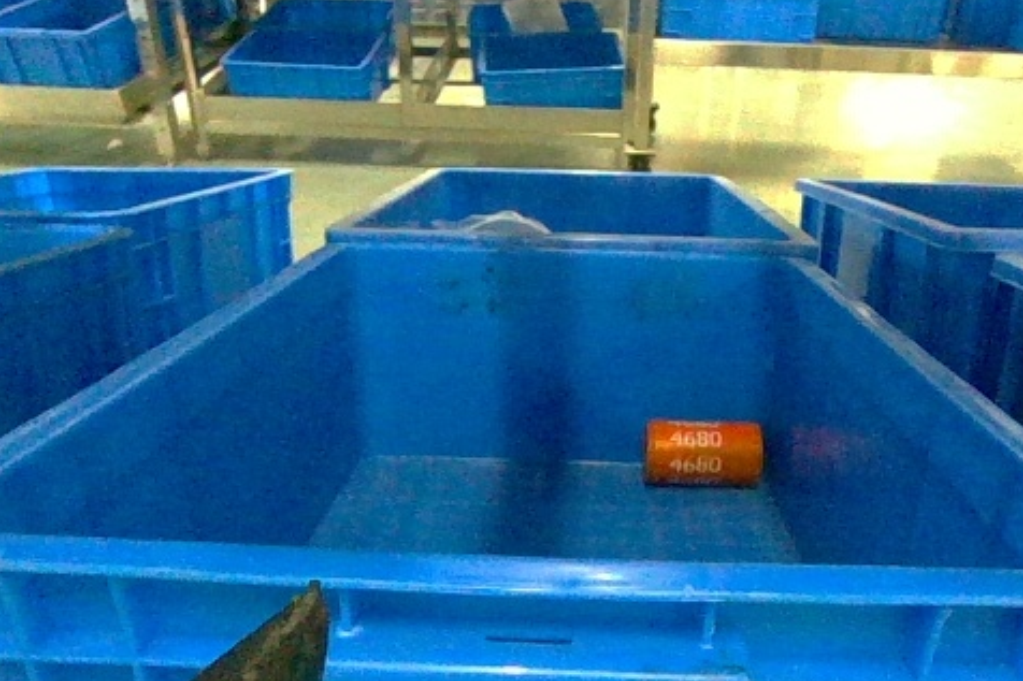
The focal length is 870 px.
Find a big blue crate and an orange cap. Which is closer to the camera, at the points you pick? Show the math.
Big blue crate: pixel (910, 250), depth ≈ 68.9 cm
Orange cap: pixel (718, 454), depth ≈ 58.1 cm
Comparison: 58.1 < 68.9
Answer: orange cap
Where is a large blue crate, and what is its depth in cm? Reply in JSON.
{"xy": [213, 228], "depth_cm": 82.5}
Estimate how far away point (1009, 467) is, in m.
0.27
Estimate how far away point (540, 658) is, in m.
0.20
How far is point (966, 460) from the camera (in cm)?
29.7
